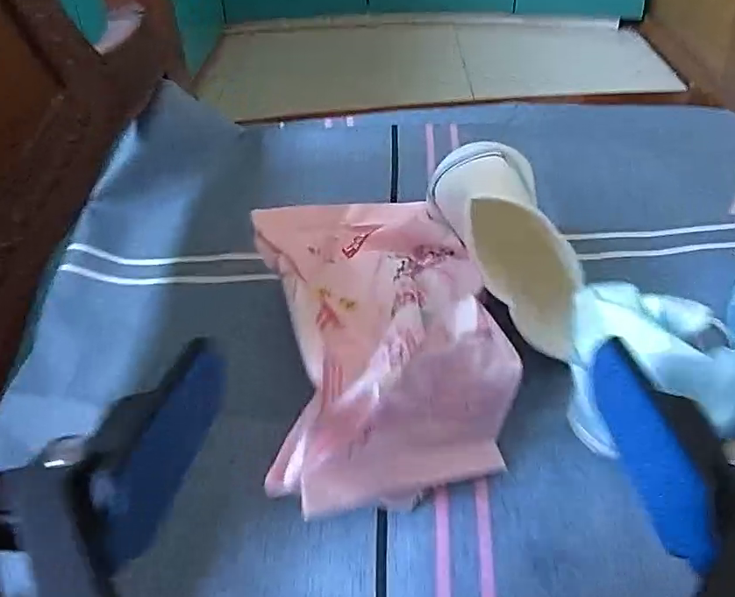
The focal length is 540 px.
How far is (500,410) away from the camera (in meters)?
0.181

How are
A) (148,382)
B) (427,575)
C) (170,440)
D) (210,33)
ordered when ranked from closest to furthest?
(170,440)
(427,575)
(148,382)
(210,33)

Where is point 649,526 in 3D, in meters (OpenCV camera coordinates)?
(0.098, 0.087, 0.163)

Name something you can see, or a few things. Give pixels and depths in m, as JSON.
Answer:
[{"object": "pink plastic bag", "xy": [400, 339], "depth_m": 0.157}]

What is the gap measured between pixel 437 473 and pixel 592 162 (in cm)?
20.4

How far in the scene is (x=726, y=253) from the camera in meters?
0.233

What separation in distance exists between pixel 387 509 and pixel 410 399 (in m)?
0.052

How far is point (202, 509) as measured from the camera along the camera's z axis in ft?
0.608

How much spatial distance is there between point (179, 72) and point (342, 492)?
0.899 feet

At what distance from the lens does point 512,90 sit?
3.829ft

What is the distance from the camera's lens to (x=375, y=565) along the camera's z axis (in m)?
0.169

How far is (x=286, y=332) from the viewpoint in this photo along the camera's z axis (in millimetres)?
236

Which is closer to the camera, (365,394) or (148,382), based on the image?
(365,394)

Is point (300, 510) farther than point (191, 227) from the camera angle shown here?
No

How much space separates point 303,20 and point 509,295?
1460 millimetres

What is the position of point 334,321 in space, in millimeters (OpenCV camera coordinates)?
(-10, 7, 172)

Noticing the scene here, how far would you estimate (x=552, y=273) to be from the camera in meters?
0.173

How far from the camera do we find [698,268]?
23.0cm
